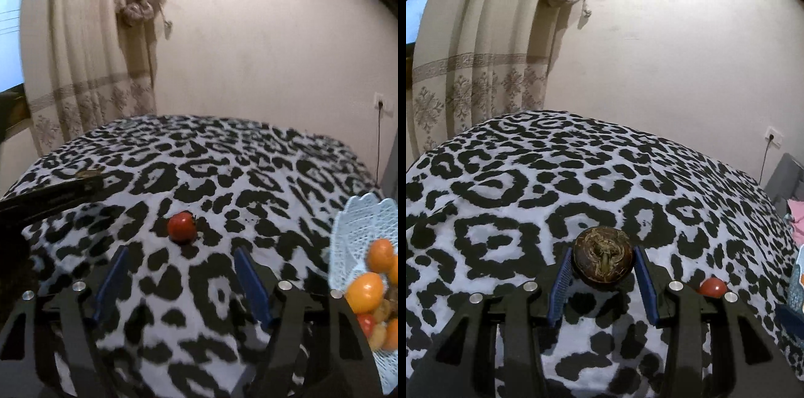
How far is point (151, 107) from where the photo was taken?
117.0cm

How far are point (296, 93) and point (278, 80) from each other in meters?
0.12

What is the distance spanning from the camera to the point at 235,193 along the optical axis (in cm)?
23.9

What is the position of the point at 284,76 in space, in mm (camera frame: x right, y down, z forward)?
(495, -675, 808)

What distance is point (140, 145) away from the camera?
355 millimetres

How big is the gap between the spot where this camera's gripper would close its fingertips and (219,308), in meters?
0.06

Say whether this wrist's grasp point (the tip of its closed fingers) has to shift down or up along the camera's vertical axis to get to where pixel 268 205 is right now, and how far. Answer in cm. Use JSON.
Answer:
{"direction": "up", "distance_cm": 2.9}

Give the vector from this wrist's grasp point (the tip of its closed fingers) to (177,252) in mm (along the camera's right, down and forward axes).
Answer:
(-9, 15, 51)

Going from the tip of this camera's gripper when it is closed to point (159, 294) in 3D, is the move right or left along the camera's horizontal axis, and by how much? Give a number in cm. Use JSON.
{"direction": "left", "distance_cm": 2.1}

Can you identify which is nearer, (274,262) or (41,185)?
(274,262)

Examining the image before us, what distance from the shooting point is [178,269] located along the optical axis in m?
0.17

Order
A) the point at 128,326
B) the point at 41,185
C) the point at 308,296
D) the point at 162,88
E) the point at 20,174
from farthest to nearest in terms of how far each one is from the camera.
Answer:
the point at 162,88 > the point at 20,174 > the point at 41,185 > the point at 128,326 > the point at 308,296

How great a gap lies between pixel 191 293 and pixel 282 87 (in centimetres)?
111.0

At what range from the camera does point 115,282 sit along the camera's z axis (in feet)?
0.27

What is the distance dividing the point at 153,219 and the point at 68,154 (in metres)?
0.30

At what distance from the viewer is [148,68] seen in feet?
3.26

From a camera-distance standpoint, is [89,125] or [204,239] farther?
[89,125]

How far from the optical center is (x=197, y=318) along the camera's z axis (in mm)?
130

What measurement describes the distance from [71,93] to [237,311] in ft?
2.68

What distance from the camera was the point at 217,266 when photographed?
16.6cm

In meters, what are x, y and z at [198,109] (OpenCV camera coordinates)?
(0.005, -0.575, 1.126)

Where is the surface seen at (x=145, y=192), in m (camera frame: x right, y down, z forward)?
(-0.072, -0.010, 0.249)

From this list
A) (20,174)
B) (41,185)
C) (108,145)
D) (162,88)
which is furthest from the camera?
(162,88)

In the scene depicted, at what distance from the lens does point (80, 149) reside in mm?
361

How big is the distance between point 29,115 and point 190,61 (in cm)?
93.9

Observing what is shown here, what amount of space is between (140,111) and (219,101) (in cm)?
53.8

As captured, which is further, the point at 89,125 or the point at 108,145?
the point at 89,125
